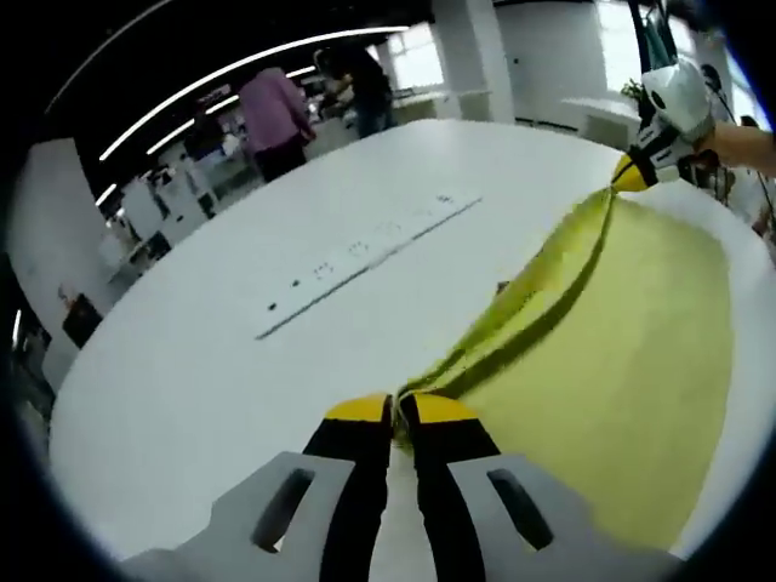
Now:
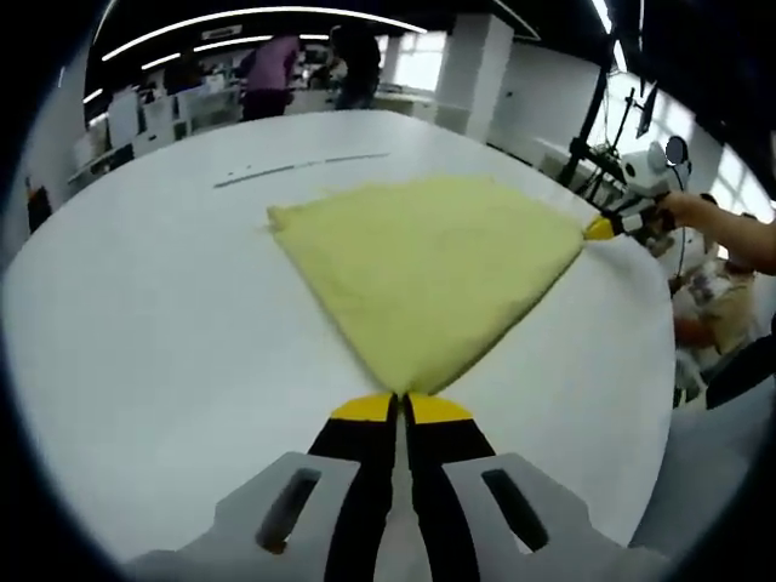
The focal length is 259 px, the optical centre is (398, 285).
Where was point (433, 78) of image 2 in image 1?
[437, 70]
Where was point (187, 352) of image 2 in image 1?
out of view
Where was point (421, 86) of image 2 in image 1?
[430, 82]
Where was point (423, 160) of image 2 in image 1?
[535, 191]
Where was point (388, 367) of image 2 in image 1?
out of view
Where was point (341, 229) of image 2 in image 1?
[539, 446]
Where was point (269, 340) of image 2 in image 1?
out of view
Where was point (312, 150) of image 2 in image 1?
[378, 218]
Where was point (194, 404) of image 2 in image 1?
out of view
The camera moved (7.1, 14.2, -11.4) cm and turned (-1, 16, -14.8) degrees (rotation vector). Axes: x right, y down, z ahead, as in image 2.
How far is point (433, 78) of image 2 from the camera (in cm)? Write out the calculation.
In image 1: (437, 70)
Lens distortion: too large to triangulate
Depth ≈ 358.7 cm
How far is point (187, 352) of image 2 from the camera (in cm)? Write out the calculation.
In image 1: out of view, so can't triangulate
Depth ≈ 12.1 cm
